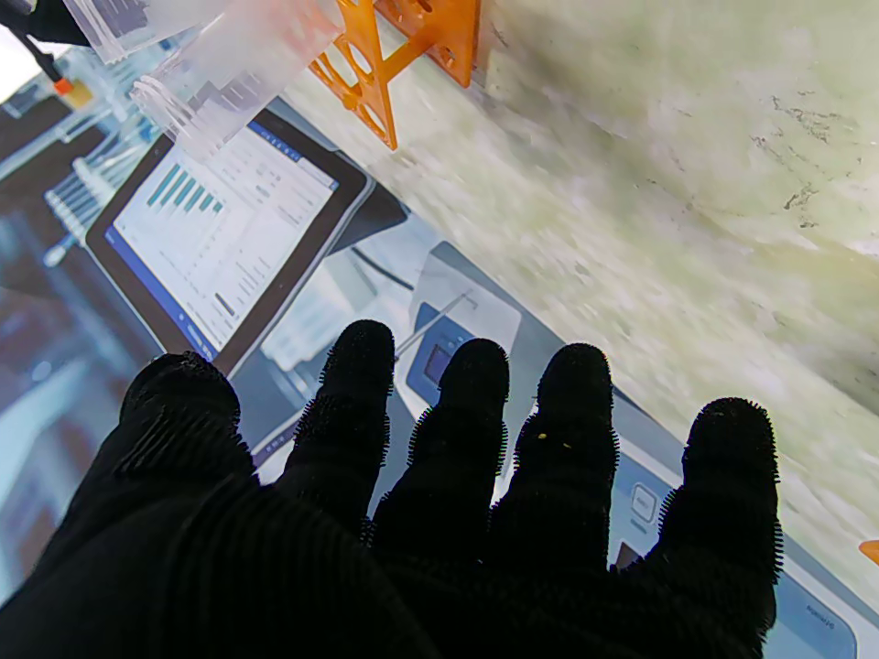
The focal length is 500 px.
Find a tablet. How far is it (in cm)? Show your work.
Pixel: (210, 239)
Opposite edges: (145, 325), (292, 127)
Size in the image = √((292 − 145)² + (325 − 127)²) = 247 px
Real size ≈ 38.1 cm
Distance from the camera = focal length × real size / size in the image = 500 × 38.1 / 247 = 77.1 cm
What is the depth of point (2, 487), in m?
0.666
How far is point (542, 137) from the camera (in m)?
0.234
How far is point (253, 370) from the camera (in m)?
0.657
